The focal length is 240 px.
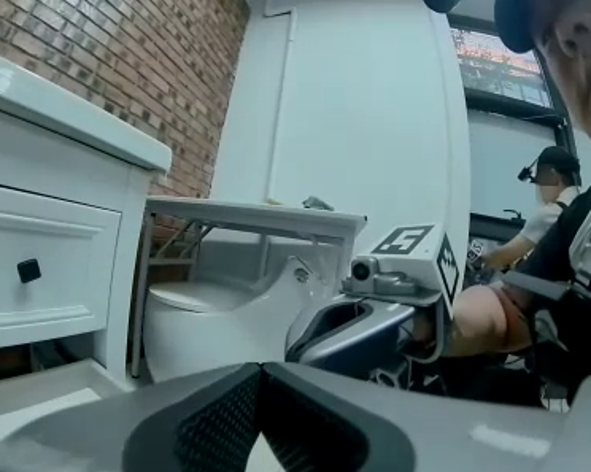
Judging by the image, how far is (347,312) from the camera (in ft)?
0.731

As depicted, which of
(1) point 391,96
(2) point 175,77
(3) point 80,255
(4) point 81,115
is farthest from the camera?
(1) point 391,96

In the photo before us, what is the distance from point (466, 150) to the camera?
3.654 ft

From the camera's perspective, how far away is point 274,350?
2.220ft

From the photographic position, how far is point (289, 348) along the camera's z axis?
0.158 meters

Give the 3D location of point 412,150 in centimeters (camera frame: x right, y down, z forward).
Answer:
(61.4, -43.9, 118.5)

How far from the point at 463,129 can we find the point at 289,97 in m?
0.991

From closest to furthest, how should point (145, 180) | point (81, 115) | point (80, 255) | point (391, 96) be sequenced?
1. point (81, 115)
2. point (80, 255)
3. point (145, 180)
4. point (391, 96)

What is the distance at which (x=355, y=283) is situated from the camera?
242 millimetres

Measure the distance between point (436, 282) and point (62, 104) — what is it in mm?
490

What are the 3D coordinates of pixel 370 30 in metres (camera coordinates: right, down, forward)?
(0.541, -1.313, 1.282)

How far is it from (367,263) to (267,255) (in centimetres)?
105.3

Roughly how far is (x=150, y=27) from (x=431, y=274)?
4.526ft

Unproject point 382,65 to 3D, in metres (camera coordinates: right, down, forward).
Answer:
(0.546, -0.997, 1.250)

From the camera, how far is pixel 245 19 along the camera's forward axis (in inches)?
58.90

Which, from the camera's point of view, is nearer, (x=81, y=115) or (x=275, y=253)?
(x=81, y=115)

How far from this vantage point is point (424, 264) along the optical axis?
0.655 feet

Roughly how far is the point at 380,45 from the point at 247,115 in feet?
3.148

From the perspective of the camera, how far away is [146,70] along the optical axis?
2.686 ft

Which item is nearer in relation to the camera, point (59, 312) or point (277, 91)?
point (59, 312)

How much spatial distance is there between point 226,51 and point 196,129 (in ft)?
2.218

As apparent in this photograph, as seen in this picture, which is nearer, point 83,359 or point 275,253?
point 83,359

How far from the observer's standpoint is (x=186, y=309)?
0.625 meters
